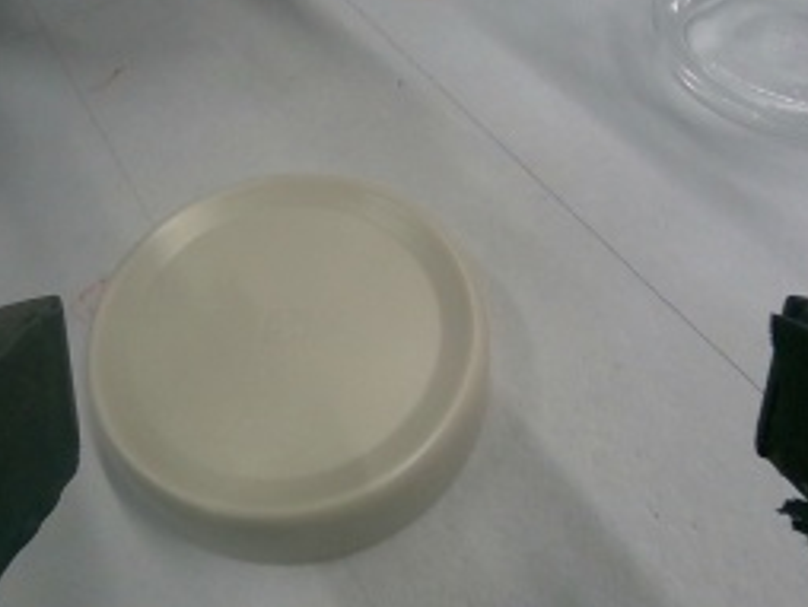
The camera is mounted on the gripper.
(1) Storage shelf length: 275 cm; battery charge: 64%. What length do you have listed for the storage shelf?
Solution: The storage shelf is listed as 275 cm long.
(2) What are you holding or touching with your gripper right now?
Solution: Nothing, the gripper is open
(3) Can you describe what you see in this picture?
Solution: A round, cream-coloured, lid-like object lies on a creased white surface between two dark gripper fingers, with part of a clear, rounded object in the top right corner.
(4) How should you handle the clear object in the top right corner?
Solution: Grip it gently by its edge, since it looks like thin, clear material that could bend or crack.
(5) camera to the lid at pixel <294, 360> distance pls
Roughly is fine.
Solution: 14 cm.
